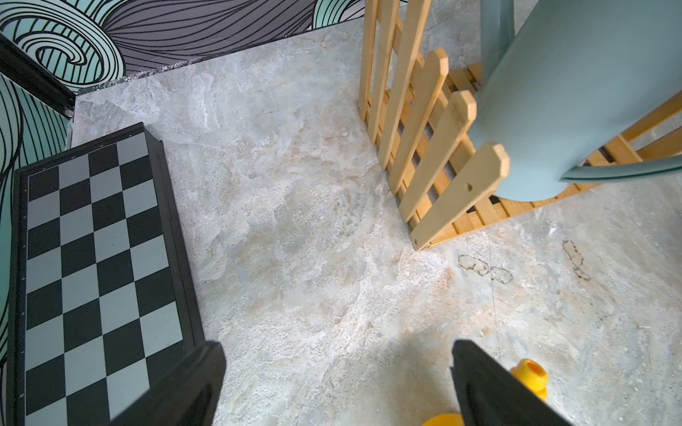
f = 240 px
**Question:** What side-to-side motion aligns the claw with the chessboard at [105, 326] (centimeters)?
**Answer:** Left 22.4 cm.

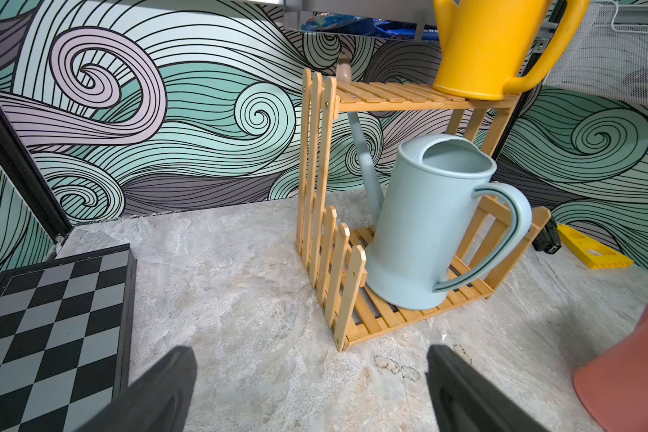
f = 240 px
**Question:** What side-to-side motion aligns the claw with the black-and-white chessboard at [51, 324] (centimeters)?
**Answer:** Left 31.5 cm.

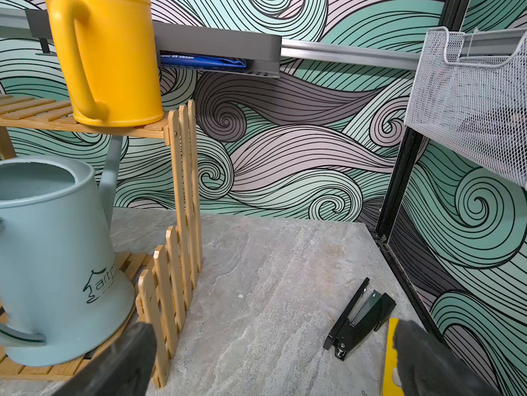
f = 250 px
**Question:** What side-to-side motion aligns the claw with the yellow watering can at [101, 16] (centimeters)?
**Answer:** Left 15.7 cm.

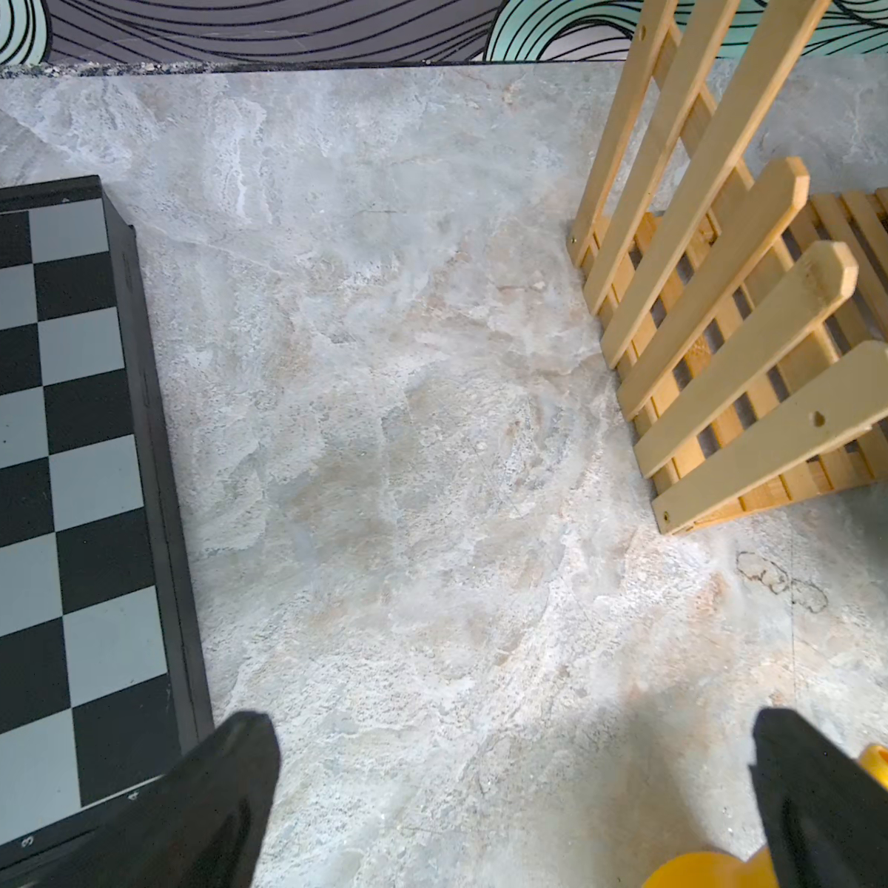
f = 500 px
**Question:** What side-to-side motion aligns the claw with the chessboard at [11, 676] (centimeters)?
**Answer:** Left 20.2 cm.

